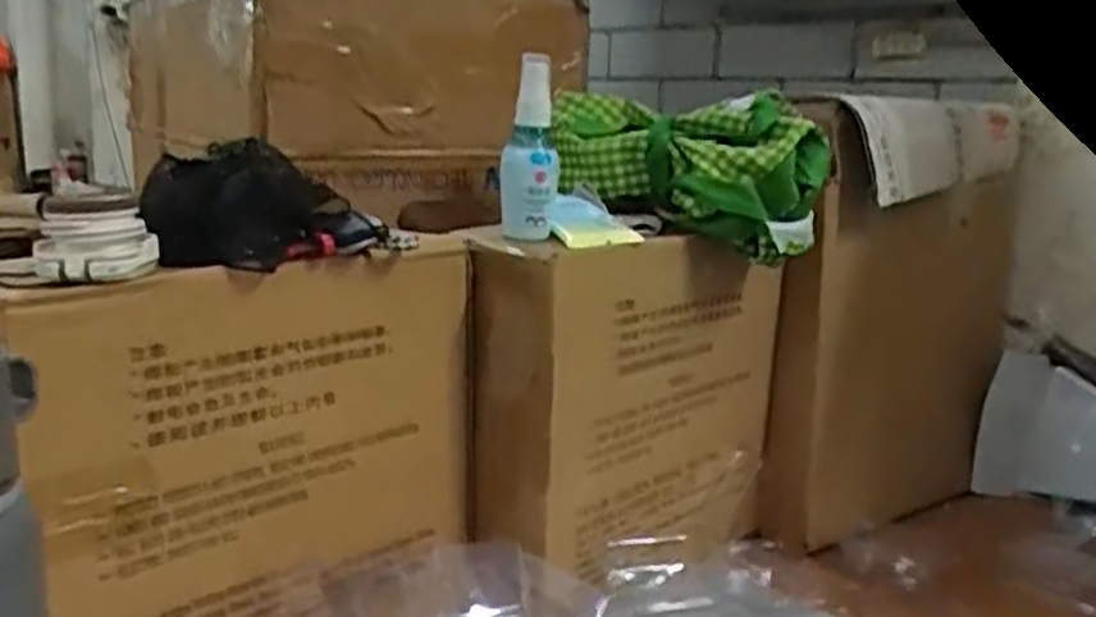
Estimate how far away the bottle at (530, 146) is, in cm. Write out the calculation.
Edges: (530, 52), (529, 241)
Physical span ≈ 12.7 cm
Apparent span = √((530 − 529)² + (241 − 52)²) = 189 px
Focal length ≈ 940 px
Depth = focal length × physical span ÷ apparent span = 940 × 12.7 ÷ 189 = 63.2 cm
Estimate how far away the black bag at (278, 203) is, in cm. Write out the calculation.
Edges: (159, 262), (380, 220)
Physical span ≈ 12.3 cm
Apparent span = √((380 − 159)² + (262 − 220)²) = 225 px
Depth = focal length × physical span ÷ apparent span = 940 × 12.3 ÷ 225 = 51.4 cm
